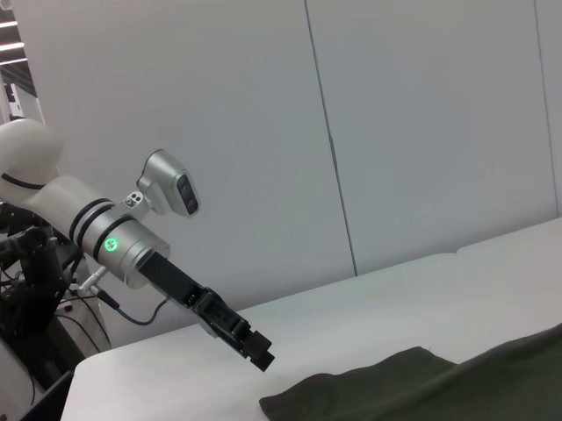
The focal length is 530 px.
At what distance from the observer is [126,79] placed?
74.8cm

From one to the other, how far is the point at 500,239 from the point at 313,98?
0.394 m

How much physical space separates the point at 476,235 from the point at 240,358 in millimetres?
484

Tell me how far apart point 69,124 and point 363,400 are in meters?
0.535

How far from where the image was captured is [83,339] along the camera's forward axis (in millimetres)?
2217

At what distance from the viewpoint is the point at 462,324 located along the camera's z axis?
24.39 inches

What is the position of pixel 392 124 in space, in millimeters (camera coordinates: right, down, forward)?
(168, -140, 847)

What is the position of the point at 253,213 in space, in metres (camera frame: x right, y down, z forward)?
(-0.051, 0.002, 0.823)

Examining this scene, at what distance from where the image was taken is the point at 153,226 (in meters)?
0.796

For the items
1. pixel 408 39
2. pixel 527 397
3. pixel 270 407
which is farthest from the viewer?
pixel 408 39

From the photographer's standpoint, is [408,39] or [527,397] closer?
[527,397]

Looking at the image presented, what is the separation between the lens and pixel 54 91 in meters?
0.733

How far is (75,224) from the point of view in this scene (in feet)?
1.627

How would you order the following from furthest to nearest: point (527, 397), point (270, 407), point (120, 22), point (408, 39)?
point (408, 39)
point (120, 22)
point (270, 407)
point (527, 397)

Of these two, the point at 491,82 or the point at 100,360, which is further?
the point at 491,82

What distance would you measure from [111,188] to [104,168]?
29 mm

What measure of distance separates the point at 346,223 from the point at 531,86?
1.264 feet

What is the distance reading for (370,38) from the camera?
2.675ft

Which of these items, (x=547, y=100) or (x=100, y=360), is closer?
(x=100, y=360)

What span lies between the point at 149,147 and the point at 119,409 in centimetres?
35.8

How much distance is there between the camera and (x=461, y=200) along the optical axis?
35.45 inches

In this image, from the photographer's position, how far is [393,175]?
864 millimetres

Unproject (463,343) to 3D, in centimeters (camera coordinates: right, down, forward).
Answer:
(19.1, 14.1, 57.8)
